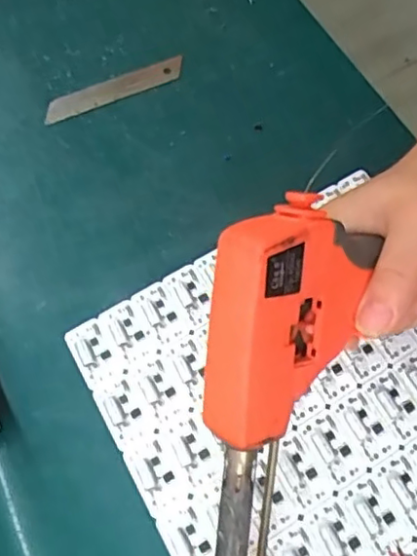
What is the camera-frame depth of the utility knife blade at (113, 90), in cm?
40.9
